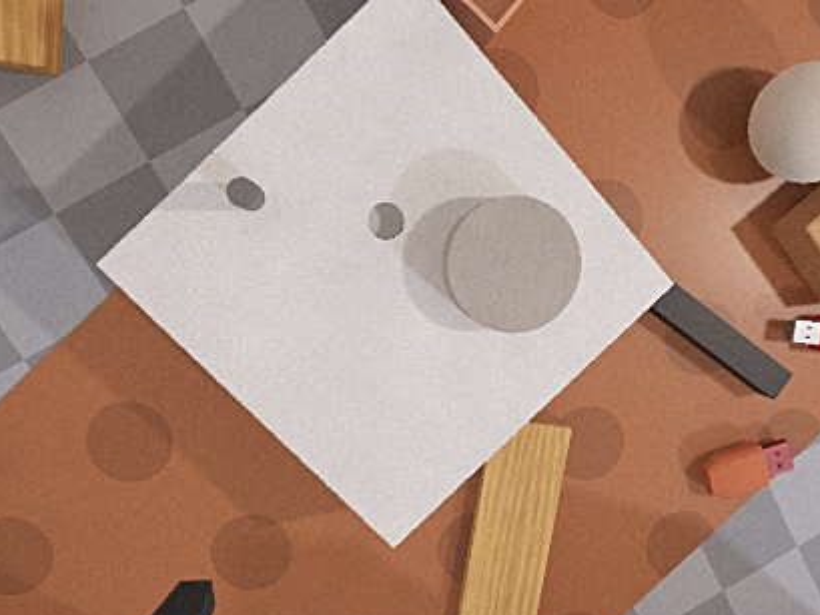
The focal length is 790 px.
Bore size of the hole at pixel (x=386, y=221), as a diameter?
0.011 meters.
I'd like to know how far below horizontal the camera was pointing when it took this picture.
82°.
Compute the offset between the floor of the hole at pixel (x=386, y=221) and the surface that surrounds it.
0.007 meters.
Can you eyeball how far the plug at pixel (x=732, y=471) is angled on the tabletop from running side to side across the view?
17°.
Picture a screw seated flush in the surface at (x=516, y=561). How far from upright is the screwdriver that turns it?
0°.
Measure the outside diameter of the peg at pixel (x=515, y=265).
0.039 meters.
